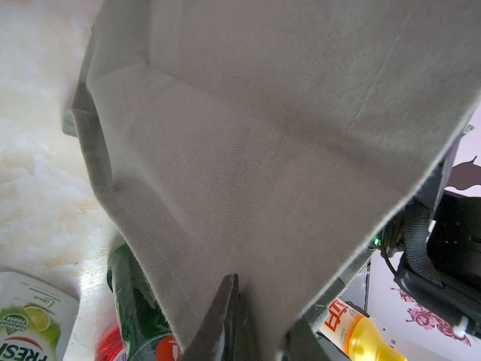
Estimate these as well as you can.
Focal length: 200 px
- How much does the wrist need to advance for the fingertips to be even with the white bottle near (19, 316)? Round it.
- 4 centimeters ahead.
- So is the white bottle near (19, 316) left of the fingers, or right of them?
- Left, no doubt.
